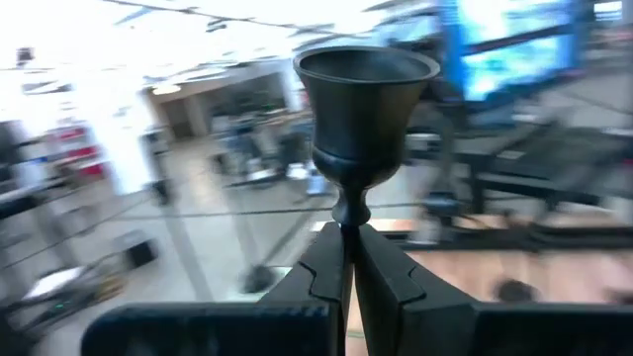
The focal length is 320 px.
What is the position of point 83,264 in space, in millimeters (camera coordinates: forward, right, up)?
(3100, -2308, -818)

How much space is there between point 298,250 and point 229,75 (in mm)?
2913

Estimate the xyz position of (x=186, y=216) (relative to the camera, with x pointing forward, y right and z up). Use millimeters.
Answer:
(4242, -1767, -467)

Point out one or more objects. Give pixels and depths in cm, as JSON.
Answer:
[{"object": "tall black holder", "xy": [364, 109], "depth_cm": 7.8}]

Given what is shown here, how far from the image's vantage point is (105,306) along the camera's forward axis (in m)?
2.55

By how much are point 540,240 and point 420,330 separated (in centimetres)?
80.0

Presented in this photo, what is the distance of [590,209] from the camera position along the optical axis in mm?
782

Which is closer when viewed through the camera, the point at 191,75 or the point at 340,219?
the point at 340,219

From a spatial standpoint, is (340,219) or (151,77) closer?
(340,219)

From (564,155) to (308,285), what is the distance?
3.758 ft

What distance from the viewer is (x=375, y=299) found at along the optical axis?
0.07 m

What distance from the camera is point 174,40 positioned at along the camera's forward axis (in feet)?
13.67

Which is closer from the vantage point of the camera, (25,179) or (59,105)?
(25,179)

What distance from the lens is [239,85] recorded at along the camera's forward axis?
4.56 m

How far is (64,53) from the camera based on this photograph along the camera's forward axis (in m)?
3.87

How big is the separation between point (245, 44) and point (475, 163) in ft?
13.08

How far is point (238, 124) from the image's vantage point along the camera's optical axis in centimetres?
451.0

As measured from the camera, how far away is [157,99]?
4666 millimetres
